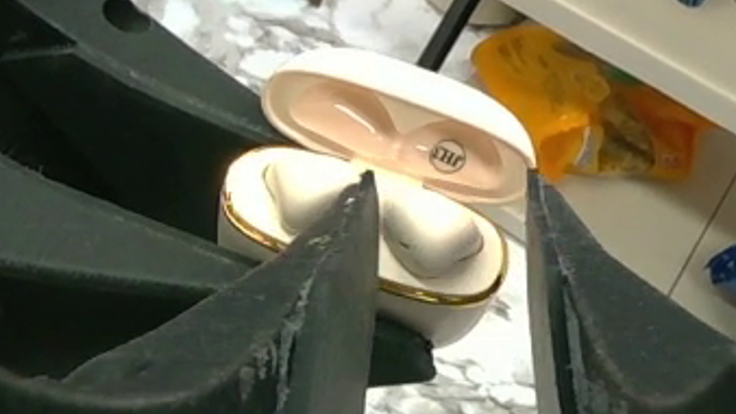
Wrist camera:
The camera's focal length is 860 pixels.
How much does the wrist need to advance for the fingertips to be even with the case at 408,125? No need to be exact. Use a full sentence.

Ignoring sideways offset, the case at 408,125 is ahead of the fingertips along the gripper's pointing direction by 17 millimeters.

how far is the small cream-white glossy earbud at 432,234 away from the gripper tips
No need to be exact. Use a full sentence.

The small cream-white glossy earbud at 432,234 is located 6 millimeters from the end effector's fingertips.

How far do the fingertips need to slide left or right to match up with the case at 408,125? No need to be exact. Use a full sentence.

The lateral offset of the case at 408,125 from the gripper fingertips is 8 millimeters to the left.

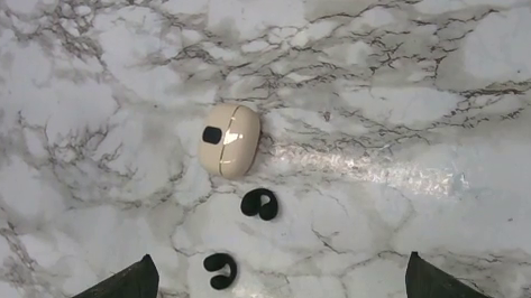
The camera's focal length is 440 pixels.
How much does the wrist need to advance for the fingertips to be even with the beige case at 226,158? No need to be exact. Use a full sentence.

Ignoring sideways offset, the beige case is ahead of the fingertips along the gripper's pointing direction by 148 millimeters.

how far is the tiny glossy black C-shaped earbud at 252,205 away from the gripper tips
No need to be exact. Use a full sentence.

The tiny glossy black C-shaped earbud at 252,205 is located 168 millimeters from the end effector's fingertips.

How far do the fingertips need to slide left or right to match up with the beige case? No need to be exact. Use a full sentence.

The lateral offset of the beige case from the gripper fingertips is 44 millimeters to the left.

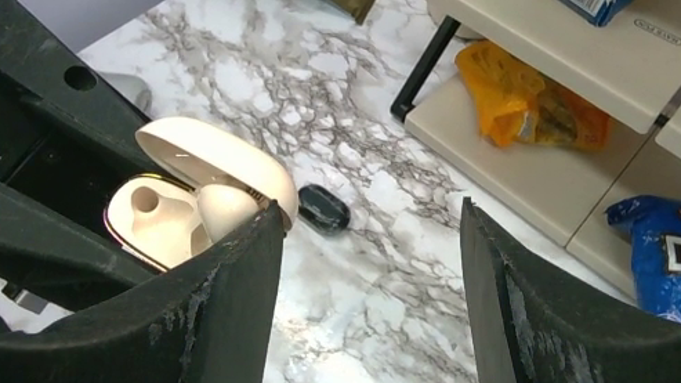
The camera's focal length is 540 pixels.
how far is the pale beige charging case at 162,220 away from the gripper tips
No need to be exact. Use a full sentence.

The pale beige charging case is located 61 millimeters from the end effector's fingertips.

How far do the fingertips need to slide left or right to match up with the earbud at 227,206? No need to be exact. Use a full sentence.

The lateral offset of the earbud at 227,206 from the gripper fingertips is 37 millimeters to the left.

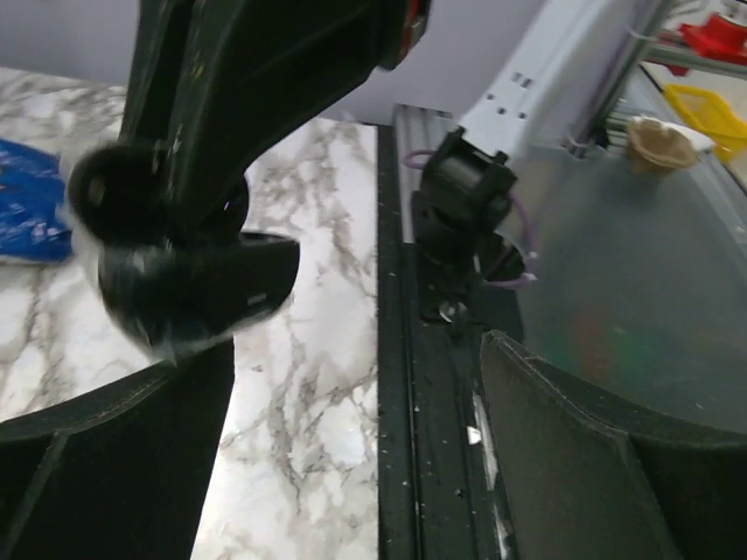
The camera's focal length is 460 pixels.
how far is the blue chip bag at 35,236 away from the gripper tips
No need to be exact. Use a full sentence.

The blue chip bag is located 391 millimeters from the end effector's fingertips.

